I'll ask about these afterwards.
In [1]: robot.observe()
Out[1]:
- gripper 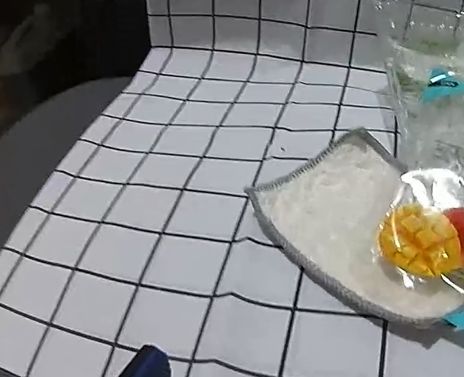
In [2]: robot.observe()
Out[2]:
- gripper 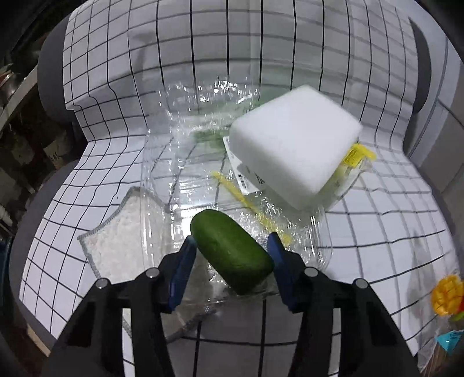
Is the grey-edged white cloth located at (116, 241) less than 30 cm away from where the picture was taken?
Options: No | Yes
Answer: Yes
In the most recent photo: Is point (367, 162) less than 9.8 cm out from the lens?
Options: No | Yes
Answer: No
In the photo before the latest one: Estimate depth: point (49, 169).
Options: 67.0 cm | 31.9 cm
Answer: 31.9 cm
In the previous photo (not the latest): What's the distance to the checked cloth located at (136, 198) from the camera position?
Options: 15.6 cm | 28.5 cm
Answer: 28.5 cm
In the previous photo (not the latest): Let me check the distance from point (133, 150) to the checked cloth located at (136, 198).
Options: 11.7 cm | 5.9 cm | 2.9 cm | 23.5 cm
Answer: 5.9 cm
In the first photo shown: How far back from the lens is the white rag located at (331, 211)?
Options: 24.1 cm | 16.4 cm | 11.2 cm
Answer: 24.1 cm
